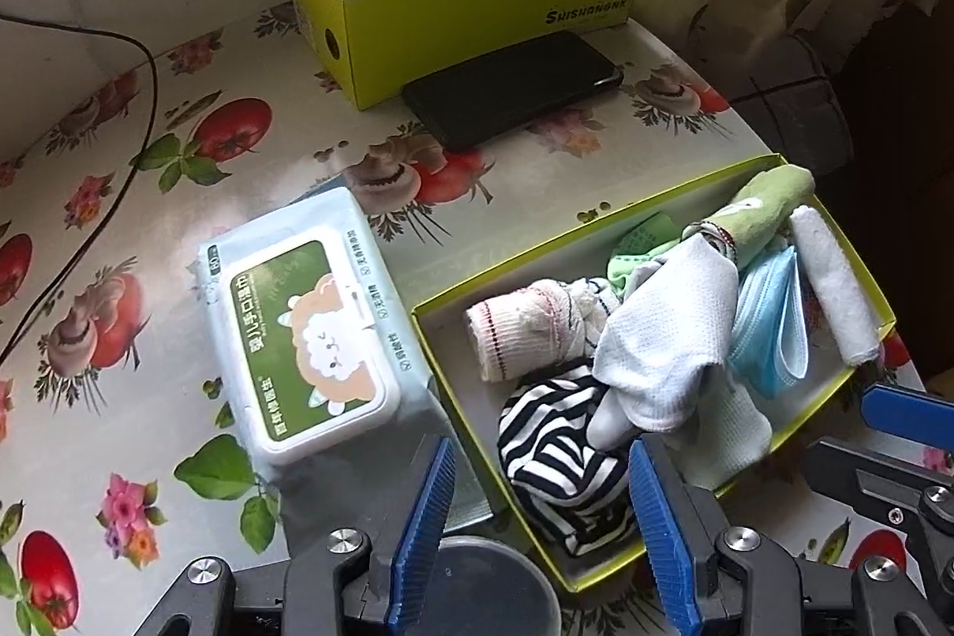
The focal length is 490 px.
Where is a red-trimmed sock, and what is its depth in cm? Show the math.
Position in the image: (518, 323)
Edge pixels: (531, 283), (558, 366)
Size in pixels = sqrt((558 - 531)**2 + (366 - 283)**2) = 87 px
Real size ~ 4.1 cm
Distance from the camera = focal length * real size / size in pixels = 490 * 4.1 / 87 = 23.1 cm
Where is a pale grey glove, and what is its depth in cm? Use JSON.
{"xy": [667, 347], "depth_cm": 18.7}
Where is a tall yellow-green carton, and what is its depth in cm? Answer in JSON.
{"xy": [478, 8], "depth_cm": 29.4}
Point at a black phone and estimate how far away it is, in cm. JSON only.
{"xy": [518, 87], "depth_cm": 32.9}
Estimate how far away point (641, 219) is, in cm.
28.8
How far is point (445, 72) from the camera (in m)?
0.327
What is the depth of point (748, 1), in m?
0.390
